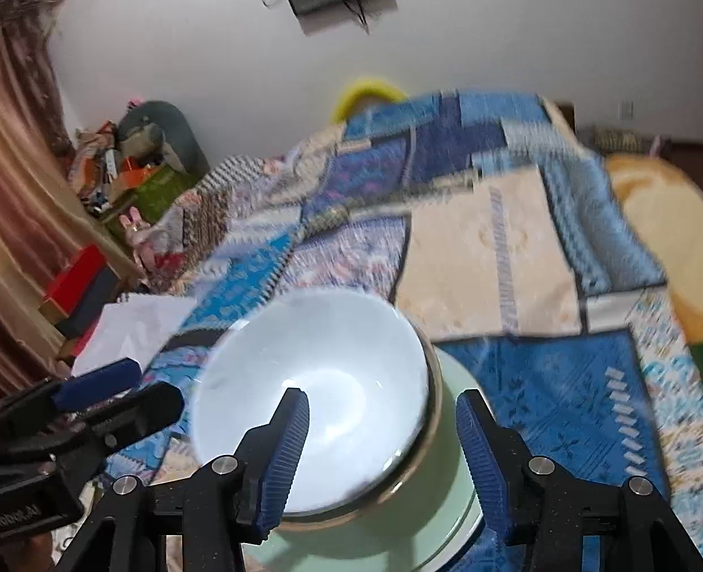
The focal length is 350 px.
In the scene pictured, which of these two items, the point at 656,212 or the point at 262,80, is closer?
the point at 656,212

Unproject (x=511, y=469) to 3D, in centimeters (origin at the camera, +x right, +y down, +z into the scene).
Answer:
(3.8, 4.3, 6.9)

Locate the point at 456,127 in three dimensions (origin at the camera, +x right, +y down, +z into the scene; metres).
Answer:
(0.205, -0.324, 0.636)

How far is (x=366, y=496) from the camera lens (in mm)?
136

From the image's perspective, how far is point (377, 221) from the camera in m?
0.414

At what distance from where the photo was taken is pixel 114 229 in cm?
146.4

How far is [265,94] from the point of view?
1.433 meters

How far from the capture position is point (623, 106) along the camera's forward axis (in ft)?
3.731

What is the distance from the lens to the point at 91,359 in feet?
2.295

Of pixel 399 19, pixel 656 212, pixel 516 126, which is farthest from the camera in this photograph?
pixel 399 19

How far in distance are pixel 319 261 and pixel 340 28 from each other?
130.7 cm

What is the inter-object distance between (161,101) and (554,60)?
183.3cm

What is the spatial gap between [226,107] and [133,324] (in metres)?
1.218

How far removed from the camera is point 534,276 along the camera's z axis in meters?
0.280

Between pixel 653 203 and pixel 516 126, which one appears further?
pixel 516 126

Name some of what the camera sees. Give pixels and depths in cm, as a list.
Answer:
- white bowl [322, 385]: 22.6 cm

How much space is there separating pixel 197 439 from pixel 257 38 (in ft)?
5.349

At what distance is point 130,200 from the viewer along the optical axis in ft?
4.436
